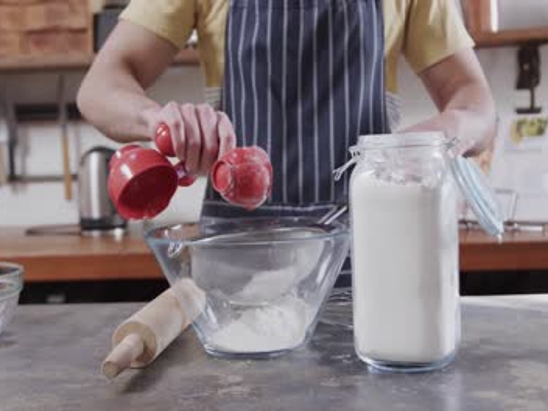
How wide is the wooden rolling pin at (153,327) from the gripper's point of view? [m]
Somewhere near 0.052 m.

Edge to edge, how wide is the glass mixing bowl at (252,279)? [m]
Just about 0.193 m.

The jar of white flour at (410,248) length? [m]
It comes to about 0.248 m.

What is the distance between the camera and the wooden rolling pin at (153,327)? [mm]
I'd say 1296 mm.

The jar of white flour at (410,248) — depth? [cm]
120.2 cm, roughly.

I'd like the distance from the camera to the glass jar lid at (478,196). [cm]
126.7 cm, roughly.

